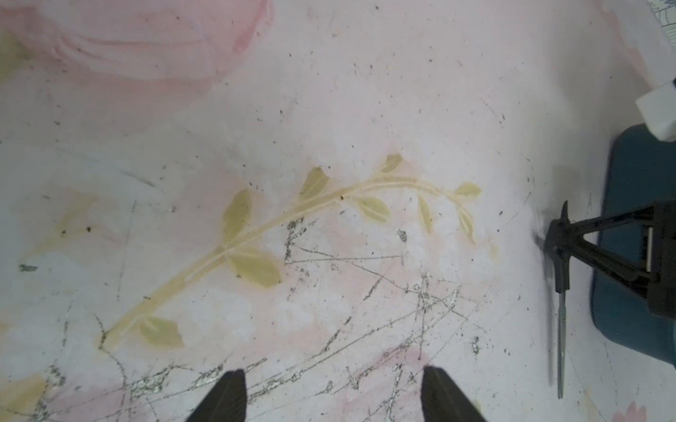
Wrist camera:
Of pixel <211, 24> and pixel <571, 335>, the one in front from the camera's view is pixel <211, 24>.
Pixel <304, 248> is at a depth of 17.4 cm.
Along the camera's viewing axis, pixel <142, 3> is 13.6 cm out.
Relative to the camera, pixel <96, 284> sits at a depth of 12.9 cm.
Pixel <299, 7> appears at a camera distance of 17.2 cm.
